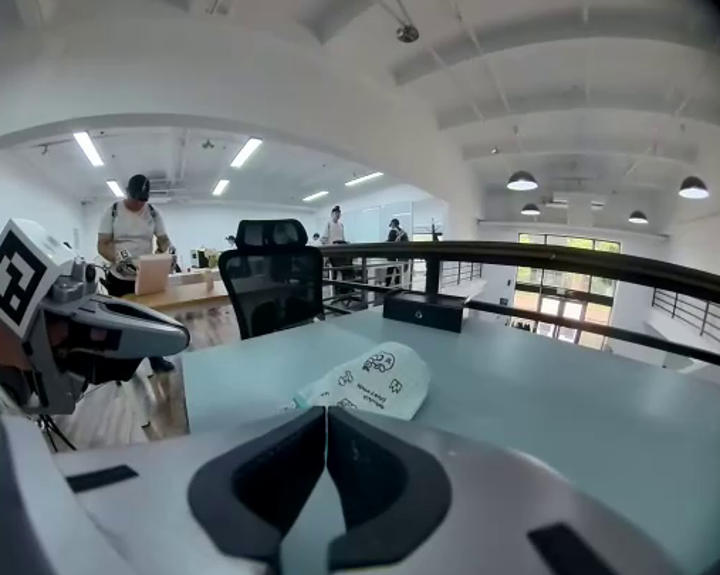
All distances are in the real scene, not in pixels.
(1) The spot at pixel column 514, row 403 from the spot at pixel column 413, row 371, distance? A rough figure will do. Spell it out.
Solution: Seven inches.
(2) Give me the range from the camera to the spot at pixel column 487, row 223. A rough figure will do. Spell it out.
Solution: Two hundred twenty-four inches.
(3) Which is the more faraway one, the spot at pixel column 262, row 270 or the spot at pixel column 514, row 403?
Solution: The spot at pixel column 262, row 270.
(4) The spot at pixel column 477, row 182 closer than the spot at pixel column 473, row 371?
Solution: No.
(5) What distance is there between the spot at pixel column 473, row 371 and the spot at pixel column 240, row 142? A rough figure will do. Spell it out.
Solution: One hundred eighty-seven inches.
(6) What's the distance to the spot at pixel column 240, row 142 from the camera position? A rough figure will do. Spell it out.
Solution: One hundred twenty-eight inches.
